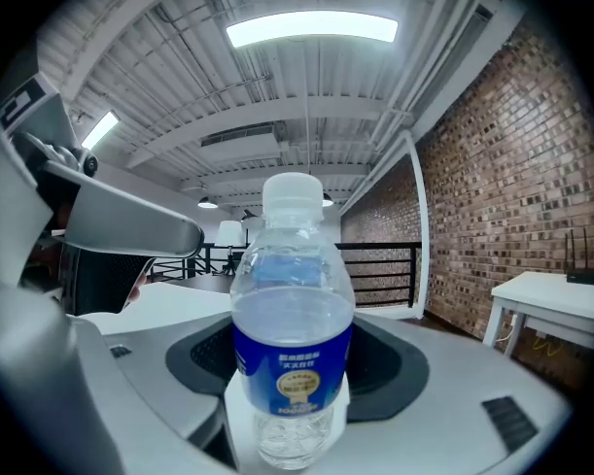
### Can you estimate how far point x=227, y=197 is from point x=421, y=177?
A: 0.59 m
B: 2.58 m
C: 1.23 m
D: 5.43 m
D

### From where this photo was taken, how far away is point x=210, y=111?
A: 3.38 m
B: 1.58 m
B

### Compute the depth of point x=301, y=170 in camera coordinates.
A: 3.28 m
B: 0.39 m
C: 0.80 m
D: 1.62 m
A

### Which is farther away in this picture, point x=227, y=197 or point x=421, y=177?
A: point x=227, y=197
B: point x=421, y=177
A

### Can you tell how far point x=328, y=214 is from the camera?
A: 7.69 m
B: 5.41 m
B

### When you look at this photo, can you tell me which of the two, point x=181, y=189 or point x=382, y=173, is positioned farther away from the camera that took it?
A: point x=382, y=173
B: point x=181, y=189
B

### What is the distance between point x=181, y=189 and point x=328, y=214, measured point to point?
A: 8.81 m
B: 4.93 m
B

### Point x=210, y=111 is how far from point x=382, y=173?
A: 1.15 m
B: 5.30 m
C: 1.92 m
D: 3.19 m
D

